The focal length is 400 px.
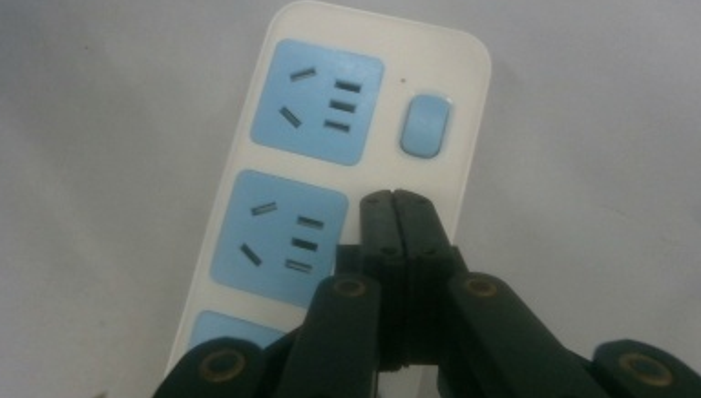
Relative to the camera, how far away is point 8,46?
0.16m

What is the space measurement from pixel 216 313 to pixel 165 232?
0.05m

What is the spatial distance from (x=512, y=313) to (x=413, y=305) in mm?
19

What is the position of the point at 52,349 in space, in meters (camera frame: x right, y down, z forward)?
(-0.109, 0.055, 0.146)

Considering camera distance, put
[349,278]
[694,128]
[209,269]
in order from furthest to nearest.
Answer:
[694,128]
[209,269]
[349,278]

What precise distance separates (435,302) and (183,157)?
11.5 cm

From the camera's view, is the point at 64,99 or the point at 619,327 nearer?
the point at 619,327

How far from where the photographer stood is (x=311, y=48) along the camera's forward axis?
12.0 cm

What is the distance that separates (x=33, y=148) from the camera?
155mm

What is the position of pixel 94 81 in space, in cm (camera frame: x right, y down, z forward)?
(-10.1, -4.6, 15.6)

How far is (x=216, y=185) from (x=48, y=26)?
0.10 meters

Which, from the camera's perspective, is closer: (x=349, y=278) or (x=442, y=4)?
(x=349, y=278)

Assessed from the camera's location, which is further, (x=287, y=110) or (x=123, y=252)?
(x=123, y=252)

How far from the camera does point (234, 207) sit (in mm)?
118

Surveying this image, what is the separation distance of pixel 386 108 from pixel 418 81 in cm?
1.2

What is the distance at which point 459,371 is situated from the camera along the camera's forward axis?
6.5 centimetres

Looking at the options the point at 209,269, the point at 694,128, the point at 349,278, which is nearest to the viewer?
the point at 349,278

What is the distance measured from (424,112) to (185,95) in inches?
3.78

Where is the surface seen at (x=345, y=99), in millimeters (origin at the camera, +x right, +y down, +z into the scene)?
(-1, -29, 116)

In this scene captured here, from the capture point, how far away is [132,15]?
0.518 ft

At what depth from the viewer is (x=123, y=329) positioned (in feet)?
0.48

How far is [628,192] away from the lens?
0.14 m

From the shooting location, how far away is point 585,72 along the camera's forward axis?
0.14 meters
